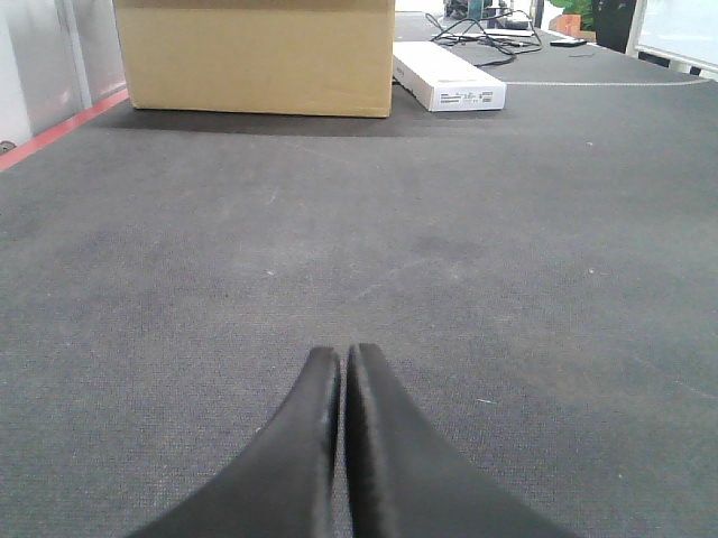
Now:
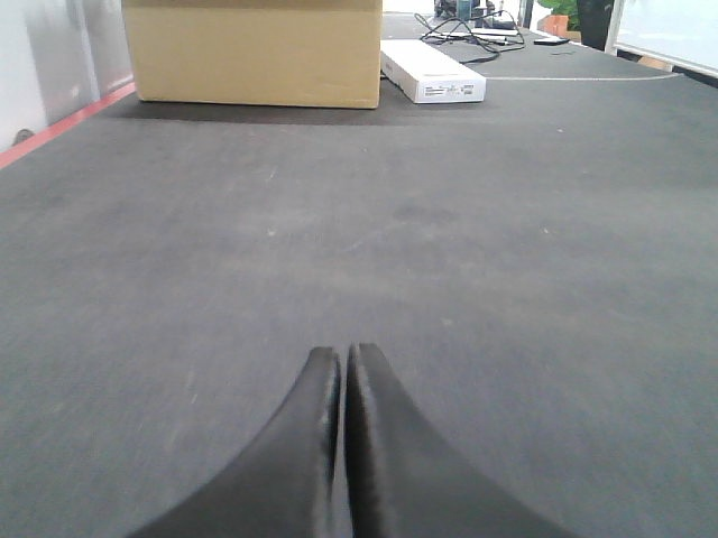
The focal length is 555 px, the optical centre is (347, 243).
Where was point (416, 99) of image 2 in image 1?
[431, 107]
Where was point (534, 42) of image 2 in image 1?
[551, 43]
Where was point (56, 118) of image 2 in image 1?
[42, 127]
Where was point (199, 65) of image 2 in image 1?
[196, 70]
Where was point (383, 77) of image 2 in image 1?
[394, 83]
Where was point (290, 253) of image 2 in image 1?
[292, 300]
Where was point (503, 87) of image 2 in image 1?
[522, 94]
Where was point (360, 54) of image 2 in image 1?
[371, 59]
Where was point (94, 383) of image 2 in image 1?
[41, 493]
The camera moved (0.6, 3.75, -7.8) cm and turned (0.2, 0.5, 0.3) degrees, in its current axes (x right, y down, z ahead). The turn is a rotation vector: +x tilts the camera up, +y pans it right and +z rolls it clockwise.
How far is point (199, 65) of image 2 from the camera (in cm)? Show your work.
Same point in image 1: (196, 70)
Lens distortion: small
Corrected for the turn = (196, 70) rotated by (-0.2, -0.5, -0.3) degrees = (190, 73)
Shift in x = 190 − 199 = -9 px, too small to triangulate
Depth by eye ≈ 102.6 cm
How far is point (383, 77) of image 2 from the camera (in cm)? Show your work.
Same point in image 1: (394, 83)
Lens distortion: small
Corrected for the turn = (394, 83) rotated by (-0.2, -0.5, -0.3) degrees = (388, 85)
Shift in y = 85 − 77 = 8 px, too small to triangulate
Depth by eye ≈ 133.3 cm
